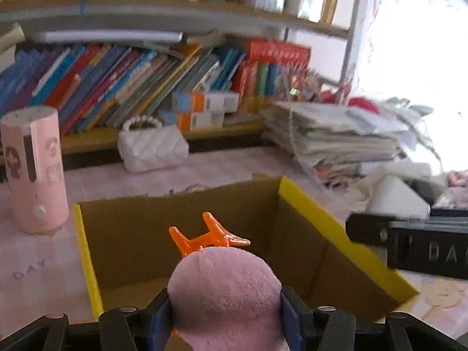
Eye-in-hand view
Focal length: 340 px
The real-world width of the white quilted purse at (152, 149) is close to 0.130 m.
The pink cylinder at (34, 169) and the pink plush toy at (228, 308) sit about 0.361 m from each other.
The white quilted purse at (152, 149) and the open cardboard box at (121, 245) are 0.302 m apart.
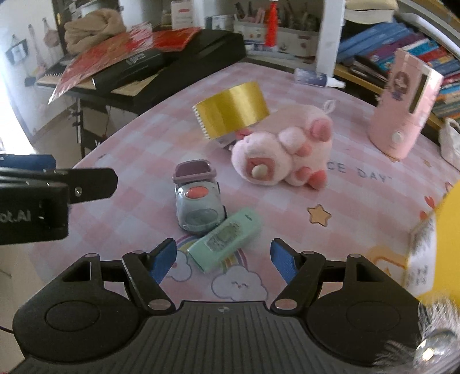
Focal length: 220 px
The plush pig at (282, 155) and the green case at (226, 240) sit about 0.089 m from each other.
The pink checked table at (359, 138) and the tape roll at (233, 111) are 0.222 m apart.
